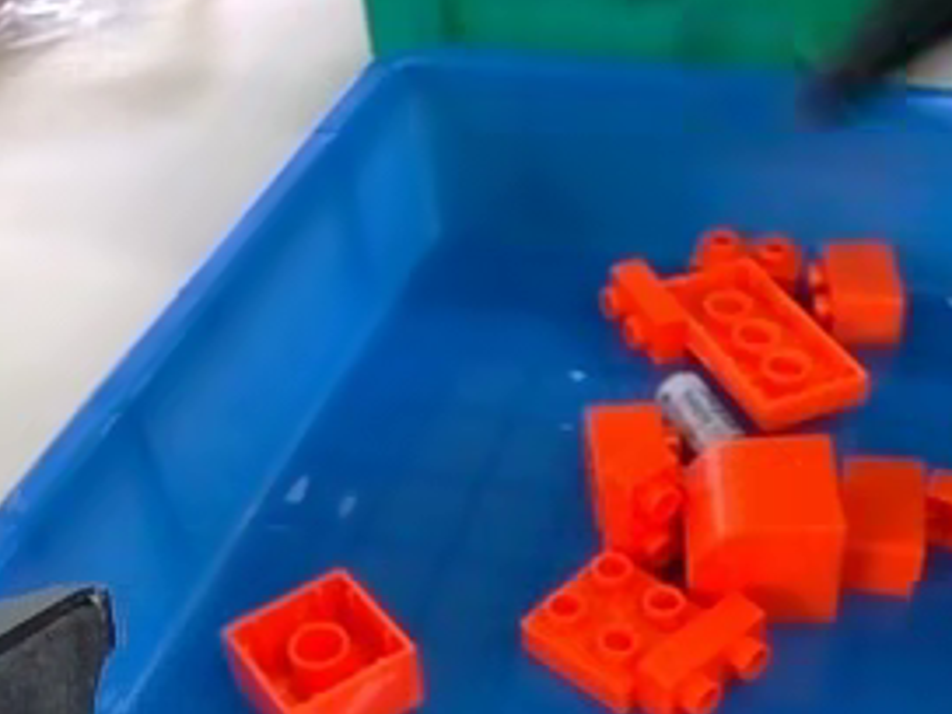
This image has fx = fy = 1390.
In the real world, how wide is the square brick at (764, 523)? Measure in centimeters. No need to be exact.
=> about 3 centimeters
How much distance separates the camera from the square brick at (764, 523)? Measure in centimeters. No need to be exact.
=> about 28 centimeters
